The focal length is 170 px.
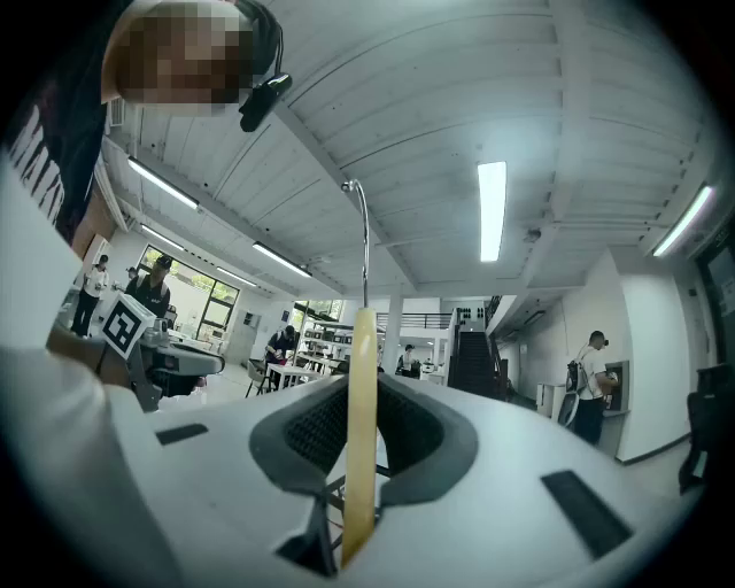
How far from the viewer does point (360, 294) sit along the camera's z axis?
4.215 m

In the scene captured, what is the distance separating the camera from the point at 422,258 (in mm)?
2661

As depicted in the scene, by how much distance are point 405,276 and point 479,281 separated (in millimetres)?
1417

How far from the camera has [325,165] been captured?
129.6 cm

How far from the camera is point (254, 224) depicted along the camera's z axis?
244.5 centimetres

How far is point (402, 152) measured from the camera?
1.209 metres

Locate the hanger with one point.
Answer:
[362, 426]

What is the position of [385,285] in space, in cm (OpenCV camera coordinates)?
(41.7, -13.2, 386.8)

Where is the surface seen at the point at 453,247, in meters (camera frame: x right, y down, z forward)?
(1.205, -0.612, 2.236)

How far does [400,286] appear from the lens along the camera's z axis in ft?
12.059

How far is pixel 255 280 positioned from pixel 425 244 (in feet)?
16.337

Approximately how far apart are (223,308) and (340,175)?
20.280 ft

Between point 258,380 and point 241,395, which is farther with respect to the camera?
point 241,395

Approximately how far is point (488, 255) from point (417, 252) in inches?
42.25

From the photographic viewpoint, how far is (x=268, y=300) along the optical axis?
5.837 m

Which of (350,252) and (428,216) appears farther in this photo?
(350,252)

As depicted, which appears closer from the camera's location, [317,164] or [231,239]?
[317,164]

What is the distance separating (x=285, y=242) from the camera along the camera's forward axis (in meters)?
2.877
